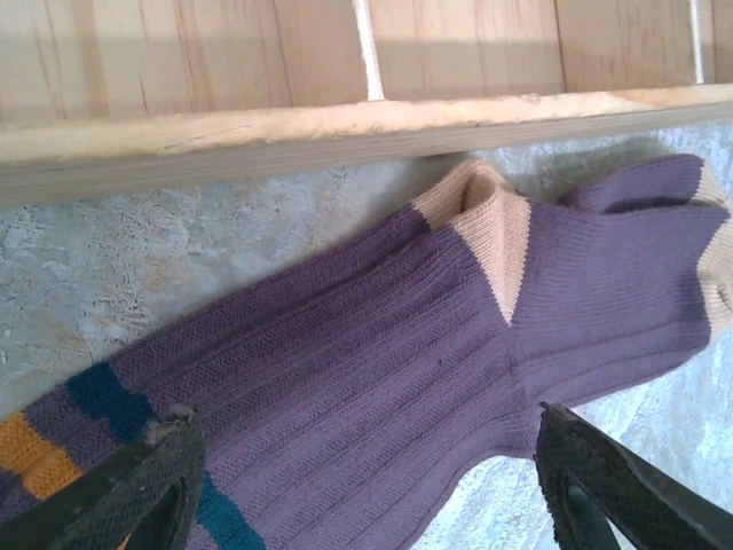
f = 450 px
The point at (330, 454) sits 13.2 centimetres from the camera.
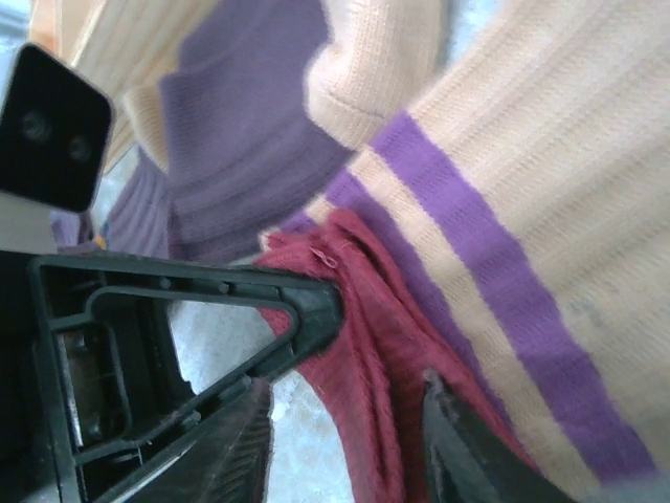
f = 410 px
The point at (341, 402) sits 11.4 centimetres from the camera.
